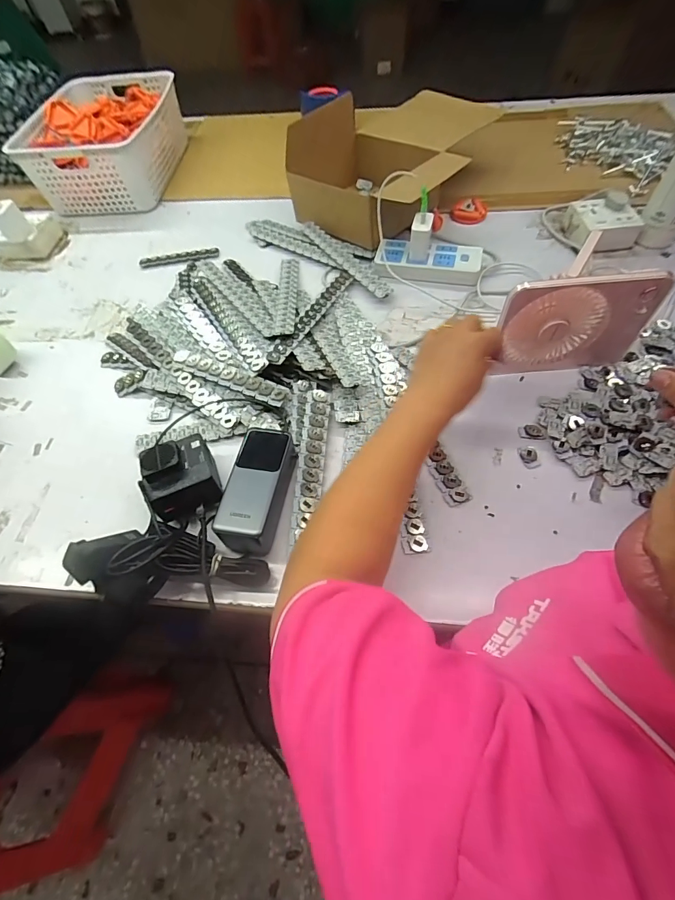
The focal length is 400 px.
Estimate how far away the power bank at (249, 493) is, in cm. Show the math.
Endpoints: (272, 430), (236, 553)
Physical size ≈ 14.0 cm
Size in the image = √((272 - 236)² + (553 - 430)²) = 128 px
Distance = focal length × physical size / size in the image = 400 × 14.0 / 128 = 43.8 cm
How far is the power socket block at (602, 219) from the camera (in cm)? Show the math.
Endpoints: (561, 223), (644, 223)
Physical size ≈ 13.6 cm
Size in the image = 644 - 561 = 83 px
Distance = focal length × physical size / size in the image = 400 × 13.6 / 83 = 65.5 cm
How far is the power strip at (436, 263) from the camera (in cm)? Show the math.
Endpoints: (374, 258), (481, 267)
Physical size ≈ 17.6 cm
Size in the image = √((481 - 374)² + (267 - 258)²) = 107 px
Distance = focal length × physical size / size in the image = 400 × 17.6 / 107 = 65.8 cm
